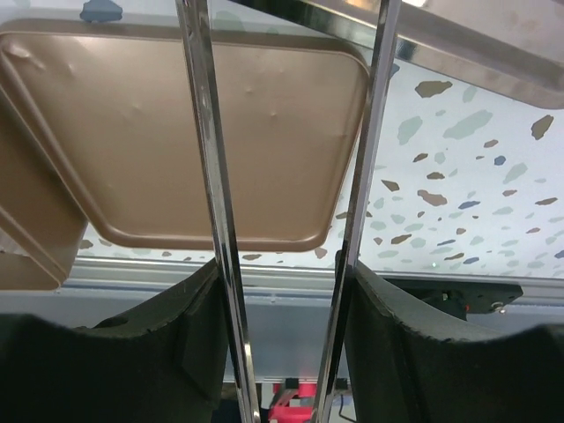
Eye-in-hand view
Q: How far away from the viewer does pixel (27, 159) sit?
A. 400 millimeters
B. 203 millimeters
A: B. 203 millimeters
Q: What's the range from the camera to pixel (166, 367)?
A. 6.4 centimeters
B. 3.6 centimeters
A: A. 6.4 centimeters
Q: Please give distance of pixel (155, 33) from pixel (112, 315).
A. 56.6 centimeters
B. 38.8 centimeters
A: B. 38.8 centimeters
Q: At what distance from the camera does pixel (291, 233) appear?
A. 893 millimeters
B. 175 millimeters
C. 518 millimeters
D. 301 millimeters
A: D. 301 millimeters
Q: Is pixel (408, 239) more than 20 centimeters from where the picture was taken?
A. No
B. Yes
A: B. Yes
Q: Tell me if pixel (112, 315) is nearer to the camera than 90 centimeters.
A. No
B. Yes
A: B. Yes
